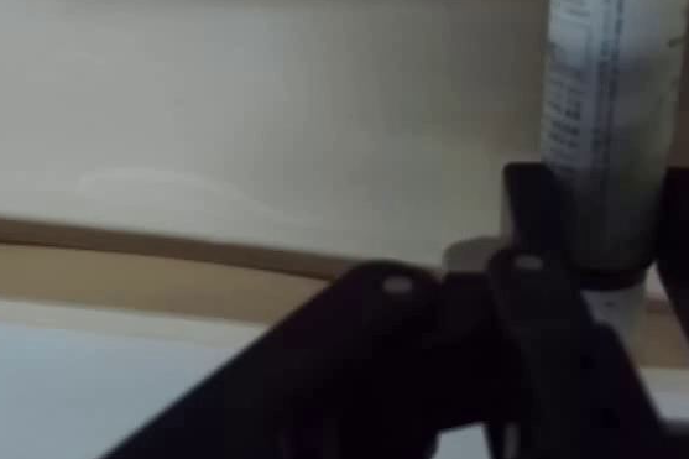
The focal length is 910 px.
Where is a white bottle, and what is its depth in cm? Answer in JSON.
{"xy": [612, 95], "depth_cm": 15.3}
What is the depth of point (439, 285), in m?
0.122
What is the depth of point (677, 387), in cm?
19.9
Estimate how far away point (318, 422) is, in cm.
9.7
